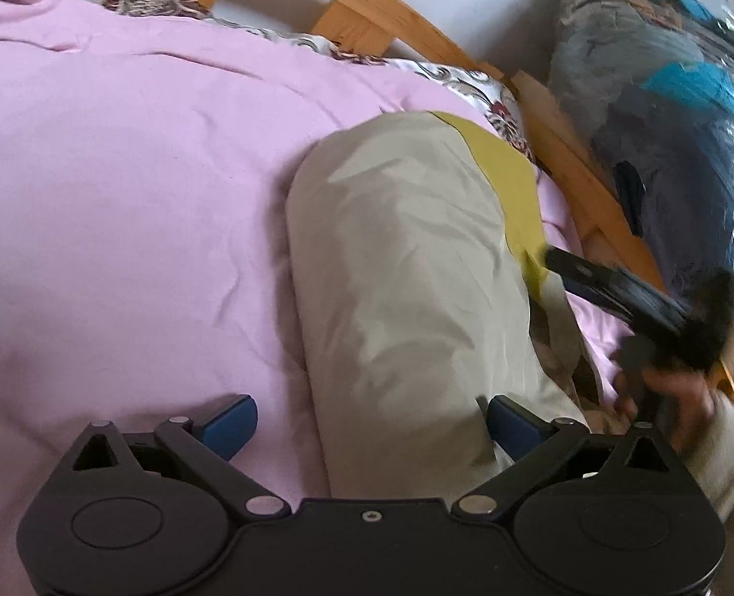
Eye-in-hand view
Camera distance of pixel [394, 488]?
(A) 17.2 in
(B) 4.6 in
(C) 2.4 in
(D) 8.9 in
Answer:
B
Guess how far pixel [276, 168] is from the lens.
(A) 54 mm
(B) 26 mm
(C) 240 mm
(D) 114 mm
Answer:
C
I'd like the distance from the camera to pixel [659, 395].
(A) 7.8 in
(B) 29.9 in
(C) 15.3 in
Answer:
A
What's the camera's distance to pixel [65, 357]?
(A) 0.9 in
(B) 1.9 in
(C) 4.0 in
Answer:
C
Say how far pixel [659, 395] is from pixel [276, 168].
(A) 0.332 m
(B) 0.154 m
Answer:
A
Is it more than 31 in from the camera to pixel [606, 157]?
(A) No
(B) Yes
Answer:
A
